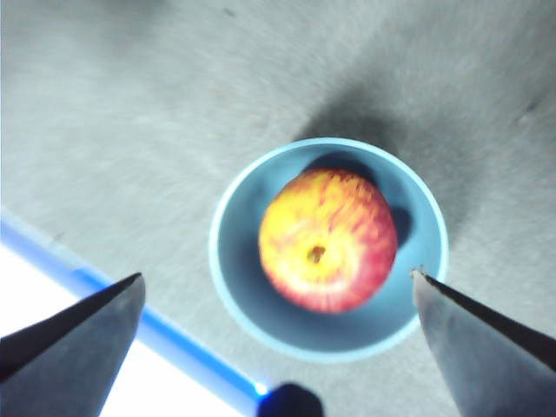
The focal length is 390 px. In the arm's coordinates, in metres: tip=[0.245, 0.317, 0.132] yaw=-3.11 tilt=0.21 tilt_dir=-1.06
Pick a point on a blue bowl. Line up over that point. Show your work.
Blue bowl: pixel (232, 267)
Where the gripper would land: (296, 237)
Gap right in the image ≈ -0.037 m
Gap up in the image ≈ -0.024 m
Image right, in the arm's axes = (cos(yaw), sin(yaw)) = (cos(-3.11), sin(-3.11)) = (-1.000, -0.032)
Image up, in the arm's axes = (-sin(yaw), cos(yaw)) = (0.032, -1.000)
Move = gap right × image right + gap up × image up = -0.037 × (-1.000, -0.032) + (-0.024) × (0.032, -1.000) = (0.036, 0.025) m
New position = tip + move = (0.245, 0.317) + (0.036, 0.025) = (0.281, 0.342) m
Distance to move = √(0.036² + 0.025²) = 0.044 m
Lined up before the move (within 0.02 m)? 0.044 ≥ 0.02, so no
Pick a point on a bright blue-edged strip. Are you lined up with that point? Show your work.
Bright blue-edged strip: pixel (182, 346)
Where the gripper would land: (296, 237)
Gap right in the image ≈ -0.086 m
Gap up in the image ≈ -0.106 m
Image right, in the arm's axes = (cos(yaw), sin(yaw)) = (cos(-3.11), sin(-3.11)) = (-1.000, -0.032)
Image up, in the arm's axes = (-sin(yaw), cos(yaw)) = (0.032, -1.000)
Move = gap right × image right + gap up × image up = -0.086 × (-1.000, -0.032) + (-0.106) × (0.032, -1.000) = (0.083, 0.109) m
New position = tip + move = (0.245, 0.317) + (0.083, 0.109) = (0.328, 0.426) m
Distance to move = √(0.083² + 0.109²) = 0.137 m
Lined up (within 0.02 m)? 0.137 ≥ 0.02, so no
